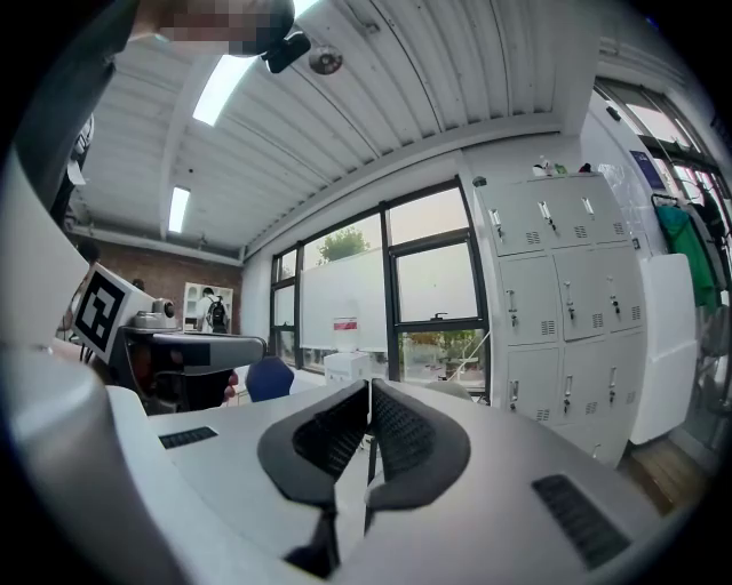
camera range to the point at (503, 373): 0.7 m
greater camera distance (the point at (419, 339), the point at (482, 177)): the point at (419, 339)
camera-to-point at (400, 146) distance: 1.7 m
the point at (432, 209) distance from lens: 1.9 m
the point at (446, 361) to the point at (482, 177) dist: 1.7 m
the point at (419, 339) ↔ the point at (464, 214) distance: 1.5 m
distance from camera to the point at (446, 361): 1.6 m
distance from camera to the point at (464, 214): 1.7 m
